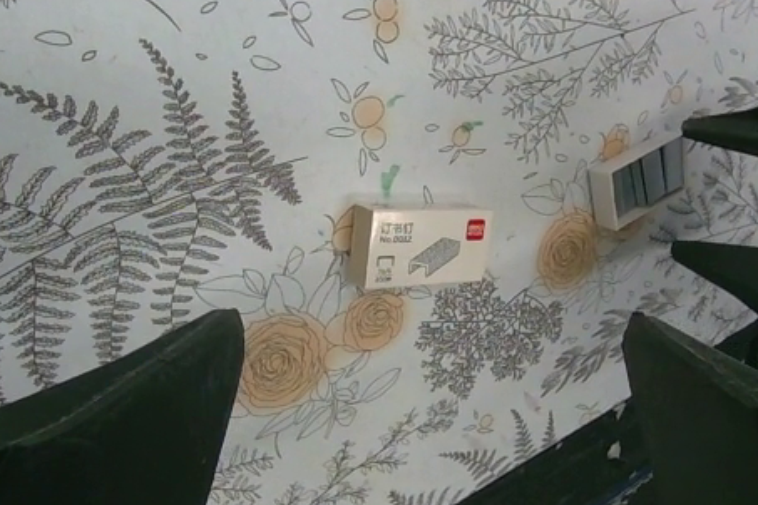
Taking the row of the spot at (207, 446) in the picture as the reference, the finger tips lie above it.
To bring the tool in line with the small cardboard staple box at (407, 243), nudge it left.
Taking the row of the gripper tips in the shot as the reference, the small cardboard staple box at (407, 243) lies above it.
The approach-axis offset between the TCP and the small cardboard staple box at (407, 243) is 7.6 centimeters.
